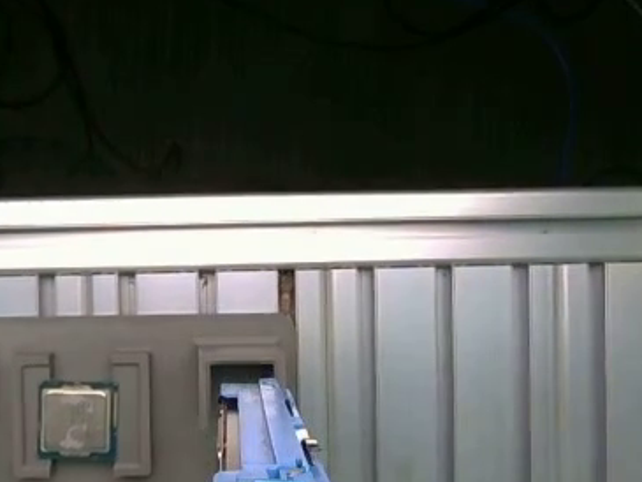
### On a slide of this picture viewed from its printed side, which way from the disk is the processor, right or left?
Left.

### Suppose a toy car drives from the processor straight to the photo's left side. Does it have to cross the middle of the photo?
No.

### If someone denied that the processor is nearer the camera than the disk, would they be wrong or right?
Right.

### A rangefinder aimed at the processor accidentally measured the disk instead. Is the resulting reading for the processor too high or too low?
Too low.

